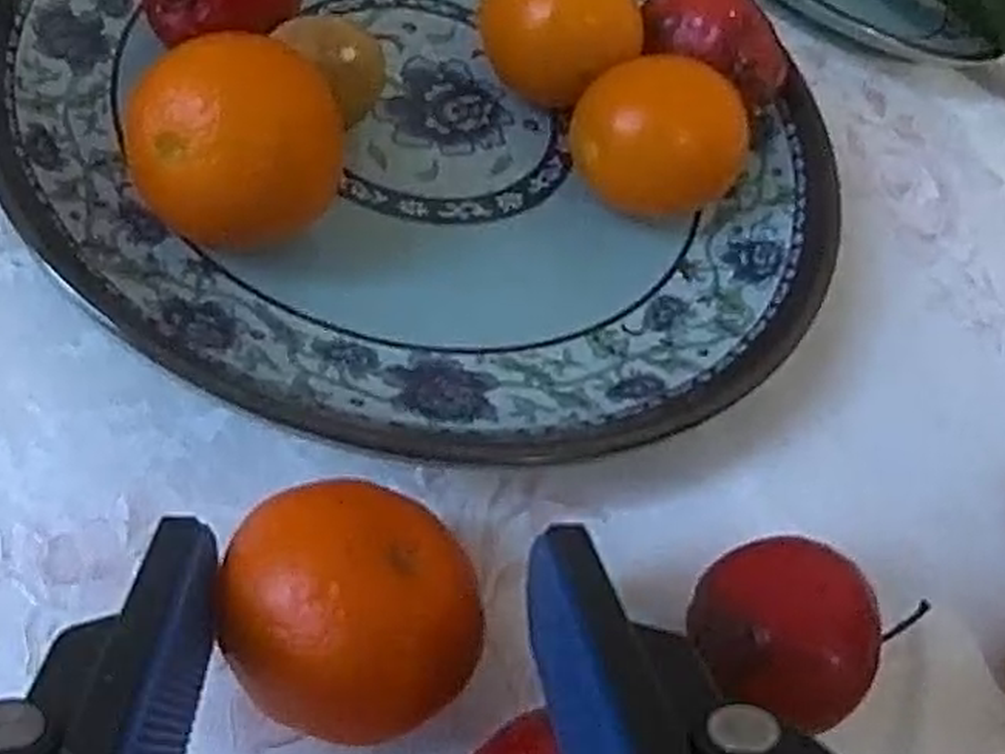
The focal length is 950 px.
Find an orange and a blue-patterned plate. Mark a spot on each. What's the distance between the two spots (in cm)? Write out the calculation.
Orange: at (348, 604), depth ≈ 10.5 cm
Blue-patterned plate: at (468, 312), depth ≈ 16.3 cm
Gap in the image plane ≈ 3.8 cm
Depth gap = 16.3 − 10.5 = 5.8 cm
Straight-line distance = √(gap in the image plane² + depth gap²) = √(3.8² + 5.8²) = 6.9 cm
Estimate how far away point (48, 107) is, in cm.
16.5
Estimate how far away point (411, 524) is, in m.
0.113
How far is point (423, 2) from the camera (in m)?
0.210
